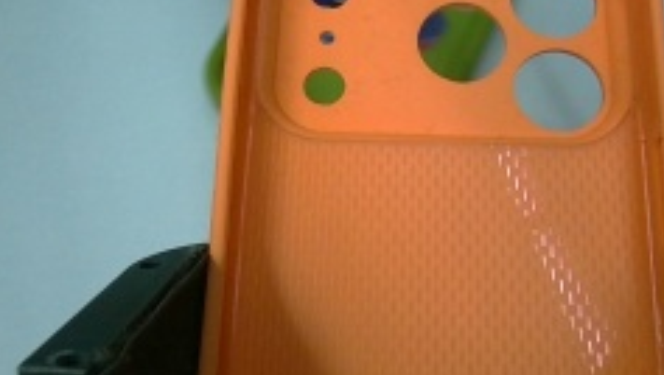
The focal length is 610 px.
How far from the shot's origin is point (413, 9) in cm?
10.5

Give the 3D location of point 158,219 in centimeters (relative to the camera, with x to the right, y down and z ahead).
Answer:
(-5.0, 1.0, 18.1)

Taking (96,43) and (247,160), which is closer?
(247,160)

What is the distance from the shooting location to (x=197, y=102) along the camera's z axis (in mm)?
195

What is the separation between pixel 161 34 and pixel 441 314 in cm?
15.5

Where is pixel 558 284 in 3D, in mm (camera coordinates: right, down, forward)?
(34, 14, 87)

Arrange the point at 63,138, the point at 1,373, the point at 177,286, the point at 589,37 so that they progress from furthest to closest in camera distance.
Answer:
the point at 63,138 → the point at 1,373 → the point at 589,37 → the point at 177,286

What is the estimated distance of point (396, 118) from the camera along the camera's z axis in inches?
3.90

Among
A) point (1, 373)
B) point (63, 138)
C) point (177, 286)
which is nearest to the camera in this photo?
point (177, 286)

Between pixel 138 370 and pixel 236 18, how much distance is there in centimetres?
5.7

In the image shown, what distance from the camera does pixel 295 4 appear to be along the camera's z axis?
10.7cm

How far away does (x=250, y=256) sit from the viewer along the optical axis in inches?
3.63

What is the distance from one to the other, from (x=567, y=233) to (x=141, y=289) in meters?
0.061

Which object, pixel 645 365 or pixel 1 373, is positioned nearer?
pixel 645 365

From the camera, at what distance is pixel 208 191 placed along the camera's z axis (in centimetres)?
18.2

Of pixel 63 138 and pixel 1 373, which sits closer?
pixel 1 373

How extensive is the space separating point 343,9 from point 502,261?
0.165 ft

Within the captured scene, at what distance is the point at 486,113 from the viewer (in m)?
0.098

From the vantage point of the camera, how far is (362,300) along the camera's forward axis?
0.089m

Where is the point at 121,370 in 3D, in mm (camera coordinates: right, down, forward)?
(-21, 19, 63)

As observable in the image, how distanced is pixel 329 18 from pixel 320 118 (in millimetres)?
19

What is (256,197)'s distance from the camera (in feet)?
0.313
